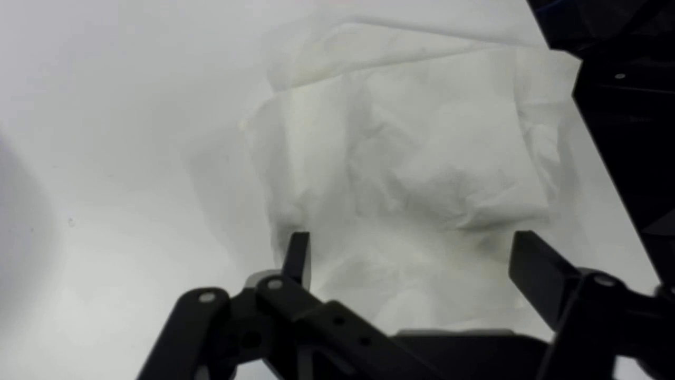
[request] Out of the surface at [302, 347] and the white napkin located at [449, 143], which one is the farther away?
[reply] The white napkin located at [449, 143]
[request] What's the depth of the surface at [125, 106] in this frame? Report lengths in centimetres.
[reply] Approx. 16.1 centimetres
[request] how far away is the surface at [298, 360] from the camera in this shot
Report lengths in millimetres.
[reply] Approx. 97 millimetres
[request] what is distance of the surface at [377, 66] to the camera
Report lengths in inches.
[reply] Approx. 6.6 inches
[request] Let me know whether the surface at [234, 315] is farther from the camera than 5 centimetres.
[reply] Yes
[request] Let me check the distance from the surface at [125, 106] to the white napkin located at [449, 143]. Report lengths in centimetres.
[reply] Approx. 13.7 centimetres
